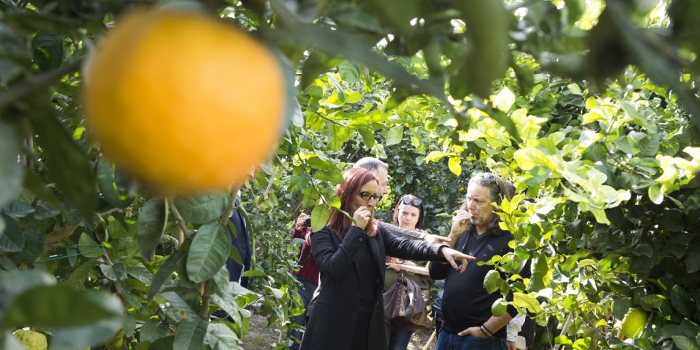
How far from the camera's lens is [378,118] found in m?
1.63

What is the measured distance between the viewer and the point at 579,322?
2.08 meters

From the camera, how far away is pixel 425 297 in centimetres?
464

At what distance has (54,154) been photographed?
1.19ft

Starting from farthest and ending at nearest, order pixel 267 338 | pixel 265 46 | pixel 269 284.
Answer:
pixel 267 338
pixel 269 284
pixel 265 46

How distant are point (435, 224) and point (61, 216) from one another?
268 inches

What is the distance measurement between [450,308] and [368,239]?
531 millimetres

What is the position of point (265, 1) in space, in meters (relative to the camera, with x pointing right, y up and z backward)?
(-0.05, 0.11, -0.42)

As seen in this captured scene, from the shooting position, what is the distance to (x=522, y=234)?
1887mm

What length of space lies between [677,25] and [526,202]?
1.82 meters

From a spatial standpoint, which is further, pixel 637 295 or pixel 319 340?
pixel 319 340

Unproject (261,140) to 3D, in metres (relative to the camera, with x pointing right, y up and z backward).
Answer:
(-0.05, 0.02, -0.34)

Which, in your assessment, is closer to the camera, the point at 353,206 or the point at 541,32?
the point at 541,32

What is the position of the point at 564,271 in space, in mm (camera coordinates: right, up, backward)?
(586, -263, -1799)

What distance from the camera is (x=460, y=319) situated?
320 centimetres

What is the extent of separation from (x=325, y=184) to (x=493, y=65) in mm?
1443

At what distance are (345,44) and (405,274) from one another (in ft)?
14.3

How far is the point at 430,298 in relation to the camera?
7.21m

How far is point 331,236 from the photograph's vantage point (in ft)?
10.8

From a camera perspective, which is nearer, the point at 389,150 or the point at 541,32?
the point at 541,32

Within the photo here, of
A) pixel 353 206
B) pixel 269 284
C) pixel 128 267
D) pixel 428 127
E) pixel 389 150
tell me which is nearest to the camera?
pixel 128 267

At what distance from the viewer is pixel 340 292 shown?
3.12 meters

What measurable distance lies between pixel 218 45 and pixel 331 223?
3.08 meters
